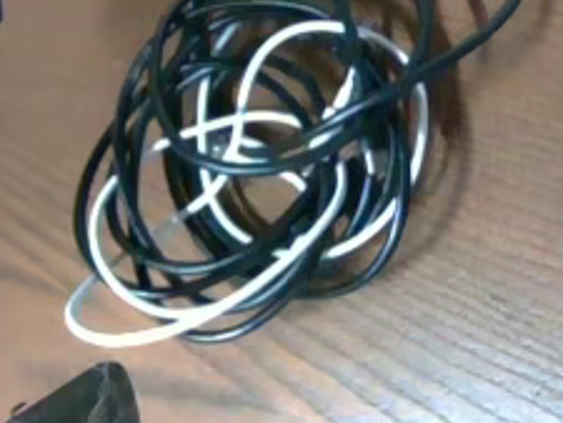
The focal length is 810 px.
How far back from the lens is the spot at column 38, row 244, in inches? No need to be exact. 15
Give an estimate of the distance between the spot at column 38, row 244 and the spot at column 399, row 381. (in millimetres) 183
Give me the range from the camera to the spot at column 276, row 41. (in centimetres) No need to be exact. 30
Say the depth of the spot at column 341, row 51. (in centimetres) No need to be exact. 29
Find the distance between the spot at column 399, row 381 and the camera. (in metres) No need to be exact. 0.28
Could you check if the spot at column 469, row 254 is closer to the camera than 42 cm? Yes
